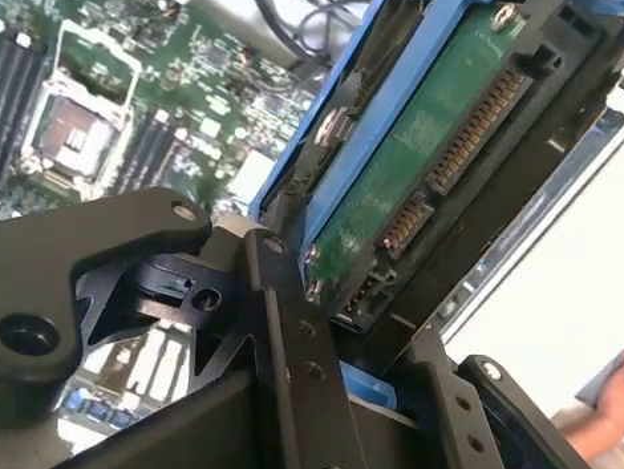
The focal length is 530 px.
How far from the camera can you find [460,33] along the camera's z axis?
11.2 cm

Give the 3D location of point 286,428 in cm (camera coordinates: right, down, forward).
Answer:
(-0.3, 2.6, 7.0)

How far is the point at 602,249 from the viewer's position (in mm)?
557

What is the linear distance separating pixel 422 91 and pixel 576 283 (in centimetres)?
53.9

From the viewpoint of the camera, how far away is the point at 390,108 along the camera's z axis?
0.122 metres

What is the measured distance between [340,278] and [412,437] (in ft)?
0.121

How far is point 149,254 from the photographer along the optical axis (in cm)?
9.9

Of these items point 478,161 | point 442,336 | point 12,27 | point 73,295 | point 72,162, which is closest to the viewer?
point 73,295

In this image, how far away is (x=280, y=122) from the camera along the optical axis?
466mm

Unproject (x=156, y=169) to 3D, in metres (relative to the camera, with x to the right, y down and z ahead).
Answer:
(-0.141, -0.058, 0.476)

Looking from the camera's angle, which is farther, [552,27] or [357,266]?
[357,266]

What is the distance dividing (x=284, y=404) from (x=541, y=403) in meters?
0.671

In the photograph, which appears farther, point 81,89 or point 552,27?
point 81,89

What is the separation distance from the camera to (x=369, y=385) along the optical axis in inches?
4.24

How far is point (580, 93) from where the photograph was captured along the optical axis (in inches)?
3.61

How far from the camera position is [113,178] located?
1.565 ft

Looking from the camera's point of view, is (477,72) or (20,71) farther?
(20,71)

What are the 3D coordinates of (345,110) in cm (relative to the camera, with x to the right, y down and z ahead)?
(1.0, -3.6, 15.4)

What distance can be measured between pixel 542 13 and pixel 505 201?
0.033 m

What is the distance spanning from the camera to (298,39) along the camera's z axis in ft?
1.474

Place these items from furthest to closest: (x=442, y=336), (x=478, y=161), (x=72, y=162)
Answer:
1. (x=72, y=162)
2. (x=442, y=336)
3. (x=478, y=161)

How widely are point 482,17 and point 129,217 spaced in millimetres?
80
